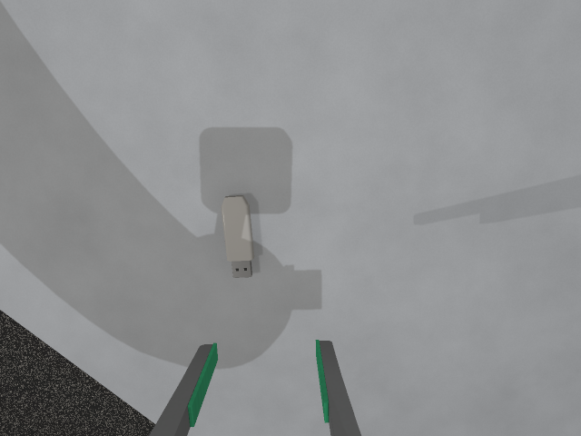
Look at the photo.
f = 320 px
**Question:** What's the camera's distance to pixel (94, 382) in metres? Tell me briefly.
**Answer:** 1.174 m or so.

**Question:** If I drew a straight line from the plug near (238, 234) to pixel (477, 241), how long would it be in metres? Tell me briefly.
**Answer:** Approximately 0.150 m.

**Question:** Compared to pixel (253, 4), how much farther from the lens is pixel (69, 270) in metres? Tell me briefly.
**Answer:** About 0.042 m further away.

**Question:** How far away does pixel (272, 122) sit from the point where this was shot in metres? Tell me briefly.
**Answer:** Roughly 0.185 m.

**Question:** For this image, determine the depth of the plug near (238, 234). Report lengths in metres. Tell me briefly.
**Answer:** The plug near (238, 234) sits about 0.195 m away.

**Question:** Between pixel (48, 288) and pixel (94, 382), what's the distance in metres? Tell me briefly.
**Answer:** About 1.245 m.

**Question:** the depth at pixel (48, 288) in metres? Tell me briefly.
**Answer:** Close to 0.216 m.

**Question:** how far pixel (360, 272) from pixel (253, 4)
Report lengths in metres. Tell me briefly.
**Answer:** Around 0.168 m, point to point.

